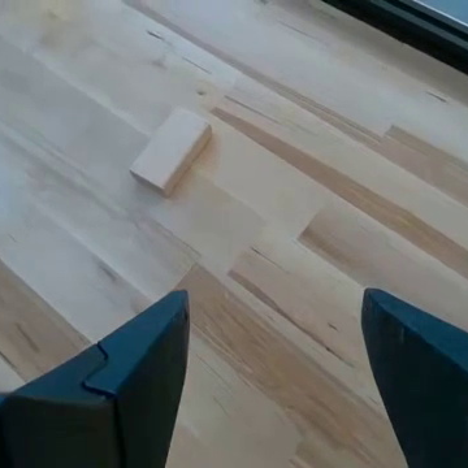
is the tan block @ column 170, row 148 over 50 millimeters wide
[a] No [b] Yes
a
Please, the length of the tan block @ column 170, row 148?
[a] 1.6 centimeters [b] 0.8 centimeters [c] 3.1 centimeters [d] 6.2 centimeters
d
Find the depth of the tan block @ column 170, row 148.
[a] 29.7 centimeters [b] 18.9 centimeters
a
